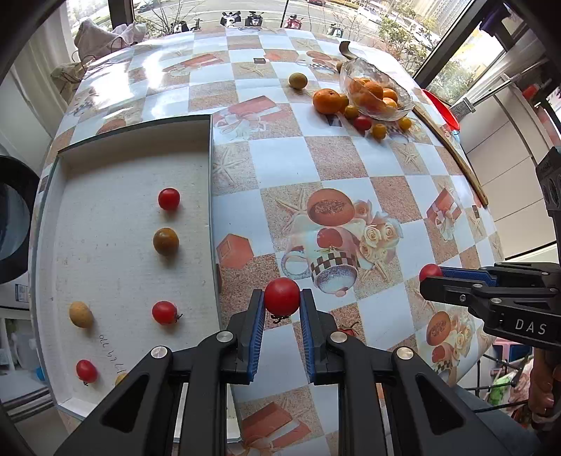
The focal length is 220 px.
Which one is farther, camera-wise: the spot at pixel x=348, y=225 or the spot at pixel x=334, y=351?
spot at pixel x=348, y=225
What's the length of the vector from the spot at pixel x=183, y=121 to the spot at pixel x=348, y=225, in centimetres? No need to be exact.
20
From the camera's point of view, which is nearer: the red cherry tomato at x=281, y=297 or the shallow white tray at x=106, y=196?
red cherry tomato
What is the true 3D distance from the red cherry tomato at x=281, y=297 to the shallow white tray at x=106, y=196, in centimetres? No need to be exact.
21
I'd like the distance from the camera to the spot at pixel x=183, y=121. In centimetres, please. No need to be exact.
18
What's the distance between the spot at pixel x=332, y=98 and the spot at pixel x=207, y=253, in centimetres? No need to be exact.
24
